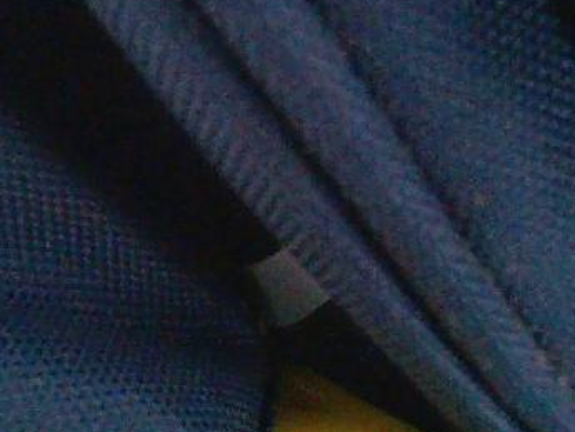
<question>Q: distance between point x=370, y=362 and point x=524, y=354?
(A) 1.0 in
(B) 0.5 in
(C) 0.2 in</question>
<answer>A</answer>
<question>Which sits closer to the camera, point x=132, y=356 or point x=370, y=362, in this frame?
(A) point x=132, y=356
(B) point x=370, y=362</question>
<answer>A</answer>
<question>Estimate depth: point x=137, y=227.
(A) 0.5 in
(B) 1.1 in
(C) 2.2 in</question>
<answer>C</answer>
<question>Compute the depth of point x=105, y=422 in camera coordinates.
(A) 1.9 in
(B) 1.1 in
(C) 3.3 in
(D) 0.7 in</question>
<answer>A</answer>
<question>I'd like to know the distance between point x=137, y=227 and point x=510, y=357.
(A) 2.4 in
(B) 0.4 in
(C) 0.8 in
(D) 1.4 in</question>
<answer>D</answer>
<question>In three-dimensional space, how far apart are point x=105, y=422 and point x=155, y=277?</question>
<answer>0.5 in</answer>
